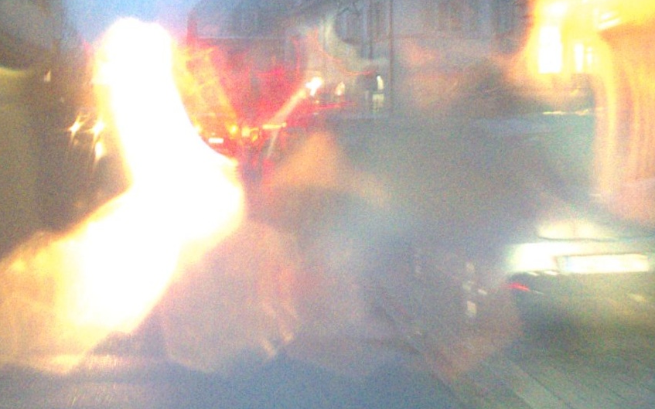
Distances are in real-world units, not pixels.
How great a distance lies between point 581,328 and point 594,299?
1.25 feet

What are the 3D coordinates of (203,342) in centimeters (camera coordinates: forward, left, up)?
(855, 85, -89)

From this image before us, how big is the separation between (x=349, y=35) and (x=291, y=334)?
57.0 meters

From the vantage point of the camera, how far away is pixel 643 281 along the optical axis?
8621mm

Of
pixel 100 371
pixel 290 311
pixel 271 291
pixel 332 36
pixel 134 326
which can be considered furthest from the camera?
pixel 332 36

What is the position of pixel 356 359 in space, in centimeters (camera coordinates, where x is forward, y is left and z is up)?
(805, -18, -93)

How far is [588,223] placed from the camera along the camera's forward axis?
8.61 metres

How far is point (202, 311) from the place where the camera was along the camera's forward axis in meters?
9.87

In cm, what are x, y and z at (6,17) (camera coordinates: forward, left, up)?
(3526, 927, 513)

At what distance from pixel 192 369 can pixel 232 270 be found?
4.63 metres

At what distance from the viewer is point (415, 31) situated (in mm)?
57533

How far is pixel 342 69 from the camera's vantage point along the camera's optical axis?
63.9 metres

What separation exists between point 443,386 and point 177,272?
17.2 ft

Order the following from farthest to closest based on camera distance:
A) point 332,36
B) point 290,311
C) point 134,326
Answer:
point 332,36, point 290,311, point 134,326

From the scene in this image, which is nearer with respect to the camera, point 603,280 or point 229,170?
point 603,280

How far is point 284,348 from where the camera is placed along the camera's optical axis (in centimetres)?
870

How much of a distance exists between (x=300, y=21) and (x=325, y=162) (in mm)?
51155

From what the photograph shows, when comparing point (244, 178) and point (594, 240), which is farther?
point (244, 178)

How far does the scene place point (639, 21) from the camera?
88.2 ft

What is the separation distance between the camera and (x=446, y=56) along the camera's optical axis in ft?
190

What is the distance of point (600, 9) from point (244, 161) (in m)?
19.1

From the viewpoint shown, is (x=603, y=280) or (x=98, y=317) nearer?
(x=603, y=280)

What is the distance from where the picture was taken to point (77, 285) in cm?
1102
